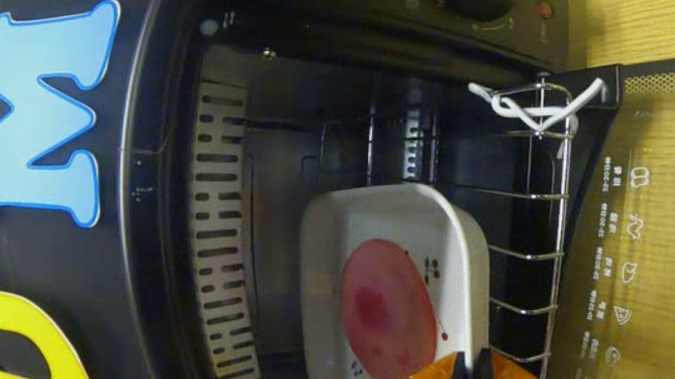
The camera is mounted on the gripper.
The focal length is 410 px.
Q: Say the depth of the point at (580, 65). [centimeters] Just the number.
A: 16.5
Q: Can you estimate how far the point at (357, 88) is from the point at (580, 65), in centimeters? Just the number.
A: 10.9
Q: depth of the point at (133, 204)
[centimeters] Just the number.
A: 10.8
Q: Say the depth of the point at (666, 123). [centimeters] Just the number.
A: 12.5
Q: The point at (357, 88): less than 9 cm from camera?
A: no
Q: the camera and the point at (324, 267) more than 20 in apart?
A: no
